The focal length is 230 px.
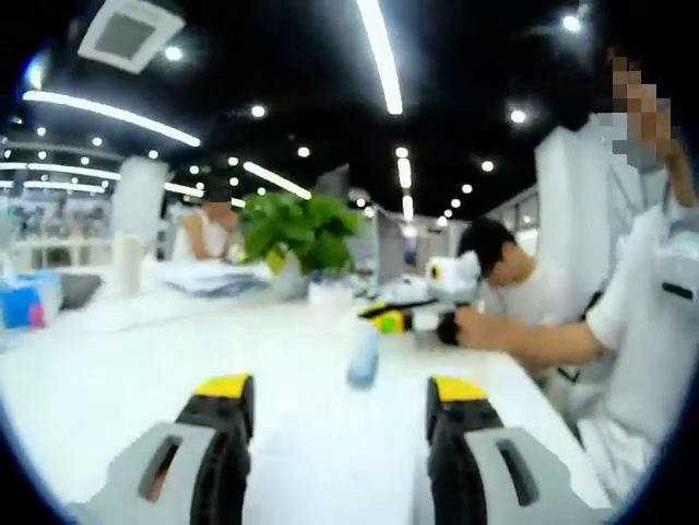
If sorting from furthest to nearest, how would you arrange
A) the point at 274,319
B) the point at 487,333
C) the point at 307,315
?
the point at 307,315 > the point at 274,319 > the point at 487,333

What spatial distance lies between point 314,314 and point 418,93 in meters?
3.036

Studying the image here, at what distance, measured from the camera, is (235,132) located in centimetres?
334.5

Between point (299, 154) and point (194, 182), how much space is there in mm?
2768

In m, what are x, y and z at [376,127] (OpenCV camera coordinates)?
(0.417, -2.242, 3.150)

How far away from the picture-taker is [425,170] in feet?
14.173

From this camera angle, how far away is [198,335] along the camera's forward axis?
254 mm

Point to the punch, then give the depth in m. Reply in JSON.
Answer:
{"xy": [363, 356], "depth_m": 0.209}

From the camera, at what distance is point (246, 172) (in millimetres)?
4941

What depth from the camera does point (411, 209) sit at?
19.211ft

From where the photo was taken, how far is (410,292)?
2.385ft

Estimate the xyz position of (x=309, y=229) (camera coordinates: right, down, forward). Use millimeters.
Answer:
(-82, -84, 467)

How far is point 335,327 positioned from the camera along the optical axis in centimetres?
38.2

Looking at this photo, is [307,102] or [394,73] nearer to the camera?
[394,73]

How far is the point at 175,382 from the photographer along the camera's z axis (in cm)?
14.7

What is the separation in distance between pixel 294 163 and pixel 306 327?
506.1 cm

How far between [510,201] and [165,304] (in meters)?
6.349

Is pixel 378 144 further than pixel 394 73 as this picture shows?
Yes
